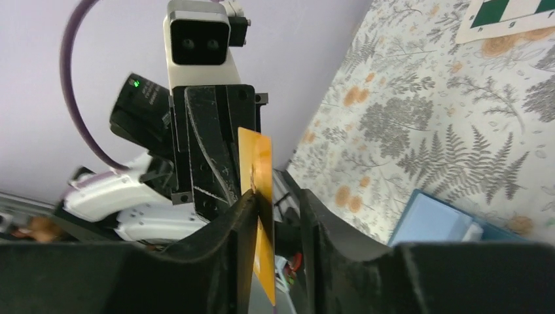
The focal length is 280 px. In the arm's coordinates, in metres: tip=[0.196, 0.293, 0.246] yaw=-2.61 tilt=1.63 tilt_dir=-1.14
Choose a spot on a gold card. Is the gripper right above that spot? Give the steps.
Gold card: pixel (255, 143)
Going straight down, the gripper lands at: (533, 287)
Offset right in the image ≈ 0.021 m, ignoring height (the point only appears left of the landing spot because of the viewpoint)
Offset up in the image ≈ 0.005 m
Image right, in the arm's axes = (cos(yaw), sin(yaw)) = (cos(-2.61), sin(-2.61)) = (-0.862, -0.507)
Image up, in the arm's axes = (-sin(yaw), cos(yaw)) = (0.507, -0.862)
Move = offset right × image right + offset up × image up = 0.021 × (-0.862, -0.507) + 0.005 × (0.507, -0.862) = (-0.016, -0.015) m
Goal = tip + move = (0.196, 0.293) + (-0.016, -0.015) = (0.180, 0.278) m
Length of the move = √((-0.016)² + (-0.015)²) = 0.022 m
Lined up (within 0.02 m)? 0.022 ≥ 0.02, so no
